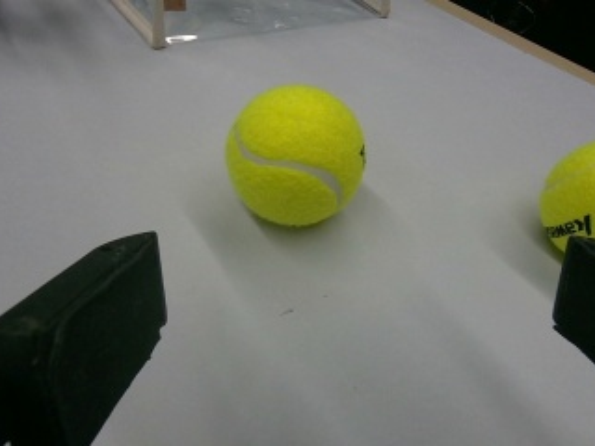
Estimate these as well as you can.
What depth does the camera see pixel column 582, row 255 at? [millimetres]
About 78 millimetres.
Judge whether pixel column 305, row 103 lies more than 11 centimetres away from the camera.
Yes
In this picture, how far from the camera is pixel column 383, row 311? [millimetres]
180 millimetres.
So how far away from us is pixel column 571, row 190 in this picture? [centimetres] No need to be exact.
18 centimetres.
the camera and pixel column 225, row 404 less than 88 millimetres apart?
No
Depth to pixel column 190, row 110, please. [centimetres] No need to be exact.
Close to 27 centimetres.
